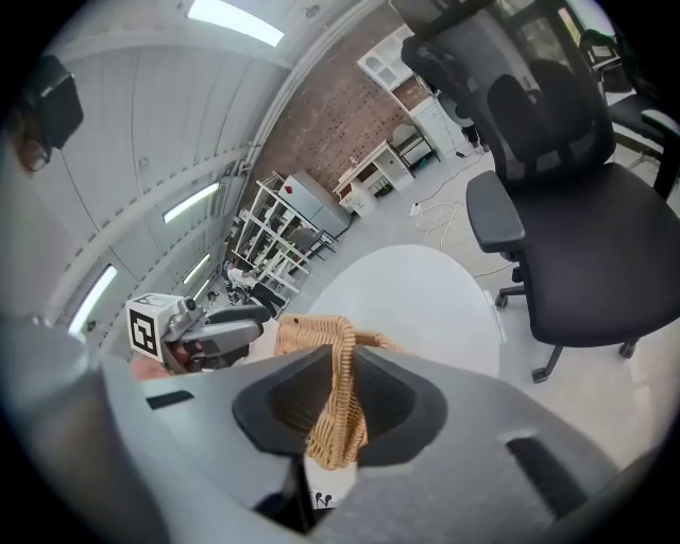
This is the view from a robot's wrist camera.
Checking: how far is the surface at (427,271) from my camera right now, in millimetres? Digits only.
251

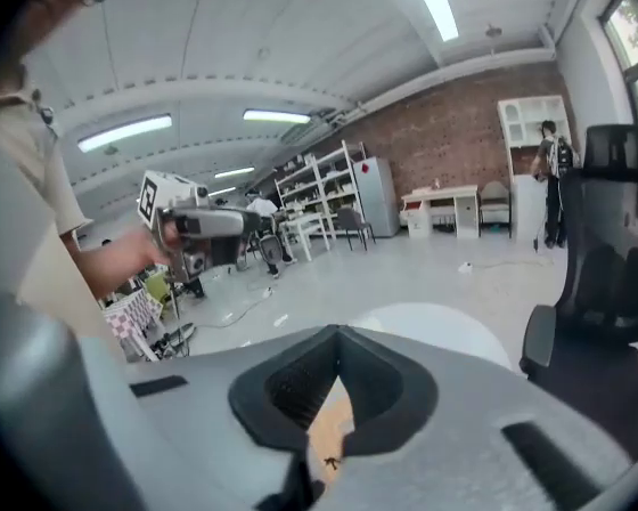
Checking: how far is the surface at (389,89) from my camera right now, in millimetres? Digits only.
2375

